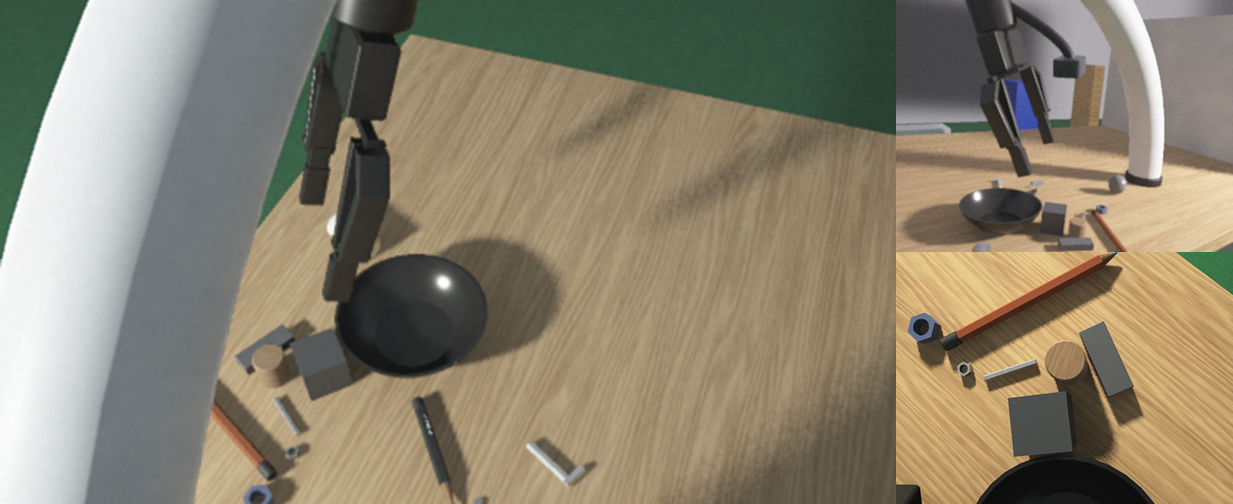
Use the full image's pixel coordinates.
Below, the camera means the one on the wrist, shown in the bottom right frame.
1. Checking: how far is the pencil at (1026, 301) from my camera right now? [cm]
about 24.5 cm
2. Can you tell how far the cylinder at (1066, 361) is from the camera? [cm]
about 21.8 cm
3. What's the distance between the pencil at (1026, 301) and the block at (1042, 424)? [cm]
about 9.2 cm
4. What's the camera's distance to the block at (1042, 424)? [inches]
about 8.2 in
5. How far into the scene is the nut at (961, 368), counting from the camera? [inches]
about 10.0 in
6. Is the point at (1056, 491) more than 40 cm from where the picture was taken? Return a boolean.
false
